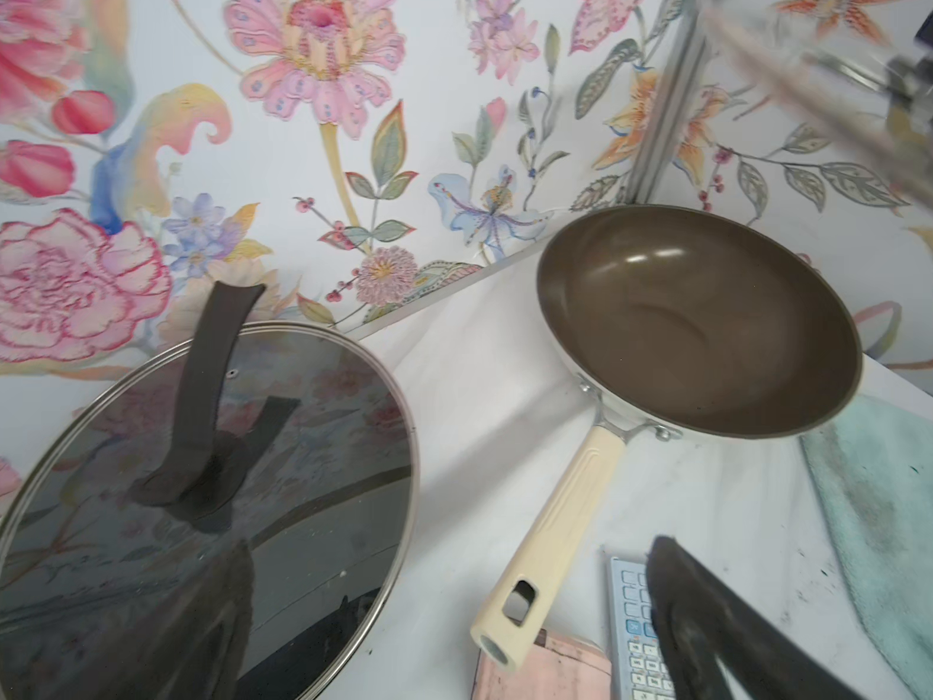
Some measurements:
(1) Is the list [the pot lid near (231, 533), the handle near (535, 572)] already sorted by image x from smallest to largest, with x growing rightward?
Solution: yes
(2) From the camera's view, is it untrue that the pot lid is not to the left of the handle?
Solution: yes
